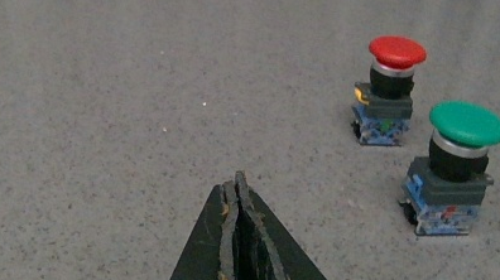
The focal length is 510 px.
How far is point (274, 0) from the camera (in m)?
0.657
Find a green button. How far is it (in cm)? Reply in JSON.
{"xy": [471, 125], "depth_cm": 26.5}
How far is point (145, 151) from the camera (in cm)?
36.5
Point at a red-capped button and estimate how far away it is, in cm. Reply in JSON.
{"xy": [395, 52], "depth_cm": 34.1}
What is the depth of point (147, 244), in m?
0.288
